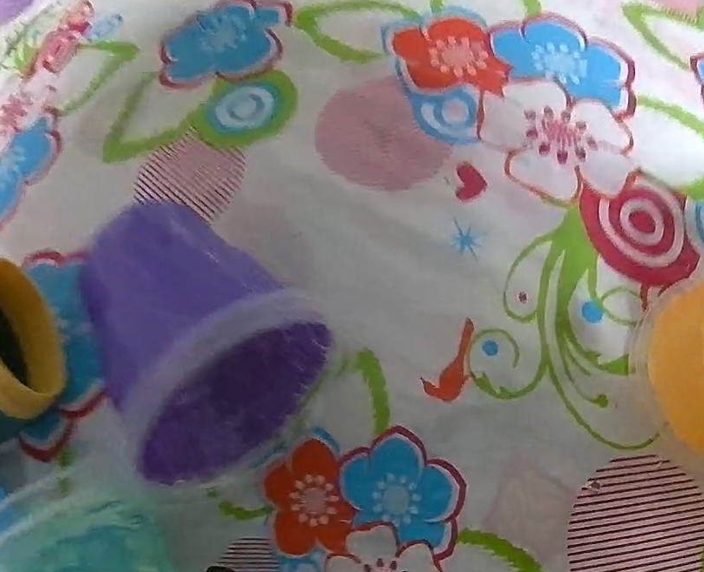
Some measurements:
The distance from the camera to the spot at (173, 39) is 286 mm.
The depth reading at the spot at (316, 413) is 186 mm.
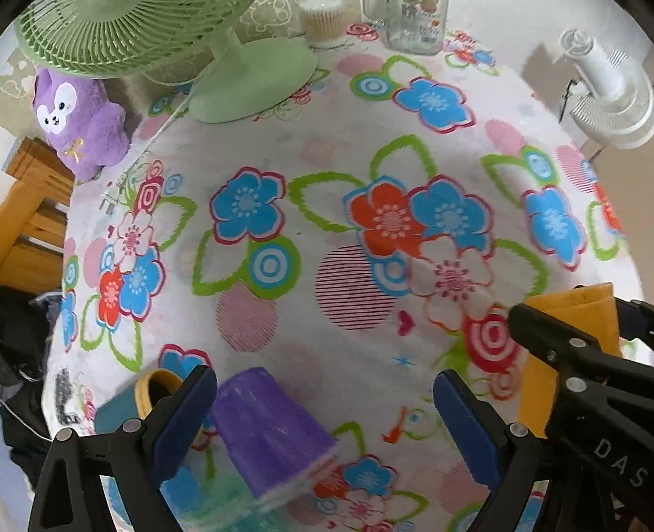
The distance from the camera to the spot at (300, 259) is 218 mm.
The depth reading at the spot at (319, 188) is 234 mm.
